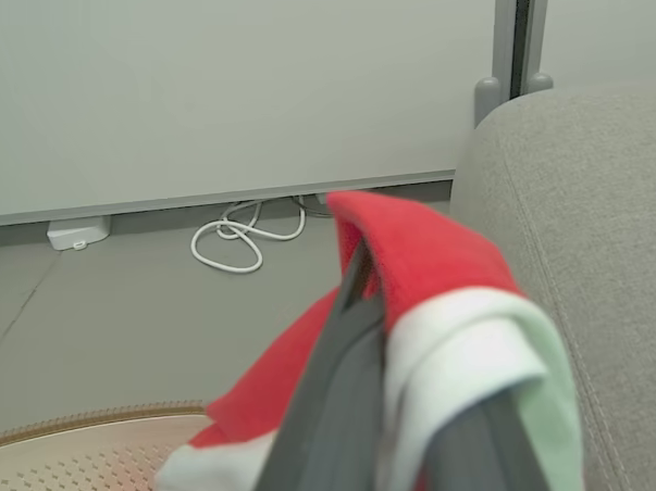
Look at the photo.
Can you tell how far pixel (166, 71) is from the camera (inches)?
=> Close to 30.2 in.
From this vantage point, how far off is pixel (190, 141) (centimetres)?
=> It's 84.4 cm away.
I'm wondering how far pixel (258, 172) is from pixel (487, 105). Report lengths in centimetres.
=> About 38.0 cm.
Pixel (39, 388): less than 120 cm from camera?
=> Yes
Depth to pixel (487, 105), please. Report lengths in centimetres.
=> Its depth is about 77.7 cm.
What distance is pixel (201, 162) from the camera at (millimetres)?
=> Approximately 868 mm.
